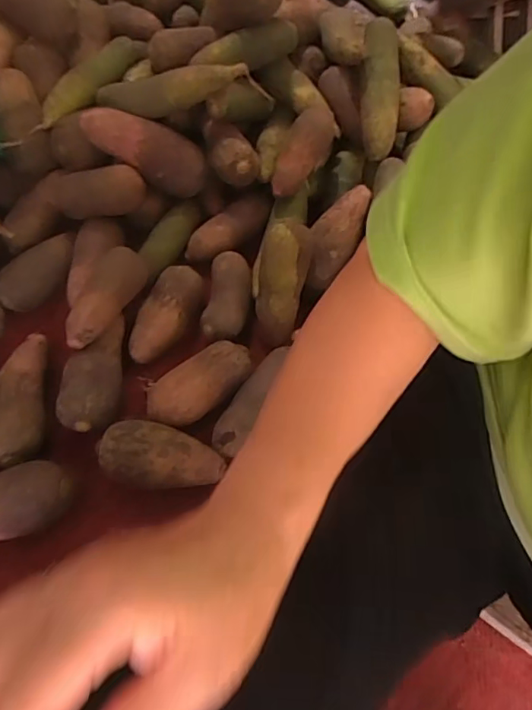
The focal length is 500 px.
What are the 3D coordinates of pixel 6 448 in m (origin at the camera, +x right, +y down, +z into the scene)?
(-0.318, 0.114, 0.611)

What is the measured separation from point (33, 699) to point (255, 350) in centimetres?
57.7

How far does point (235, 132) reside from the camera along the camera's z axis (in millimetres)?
760

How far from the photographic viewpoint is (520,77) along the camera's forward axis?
196 millimetres

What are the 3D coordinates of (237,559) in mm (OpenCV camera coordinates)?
(-11, 81, 198)

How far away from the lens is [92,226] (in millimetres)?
762

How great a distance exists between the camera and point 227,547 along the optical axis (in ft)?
0.65

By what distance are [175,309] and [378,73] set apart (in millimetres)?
455

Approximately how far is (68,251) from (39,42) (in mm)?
323

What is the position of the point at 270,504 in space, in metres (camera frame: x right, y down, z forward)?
(0.002, 0.065, 0.217)

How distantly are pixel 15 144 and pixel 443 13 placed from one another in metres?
0.91

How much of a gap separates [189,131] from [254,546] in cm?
74.5

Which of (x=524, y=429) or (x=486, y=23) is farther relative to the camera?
(x=486, y=23)

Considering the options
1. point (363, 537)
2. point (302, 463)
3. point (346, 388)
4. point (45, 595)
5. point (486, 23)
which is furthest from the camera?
point (486, 23)

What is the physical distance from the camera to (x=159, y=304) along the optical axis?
0.71 meters

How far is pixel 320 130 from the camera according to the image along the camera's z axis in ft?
2.43

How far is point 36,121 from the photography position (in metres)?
0.75

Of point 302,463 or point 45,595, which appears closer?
point 45,595

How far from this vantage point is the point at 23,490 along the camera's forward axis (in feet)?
1.93

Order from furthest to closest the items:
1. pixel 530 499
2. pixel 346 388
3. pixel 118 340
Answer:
pixel 118 340 > pixel 530 499 > pixel 346 388

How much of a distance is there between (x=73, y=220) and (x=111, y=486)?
1.373 ft

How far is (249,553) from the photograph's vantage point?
20.1 centimetres

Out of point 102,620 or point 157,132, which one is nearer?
point 102,620
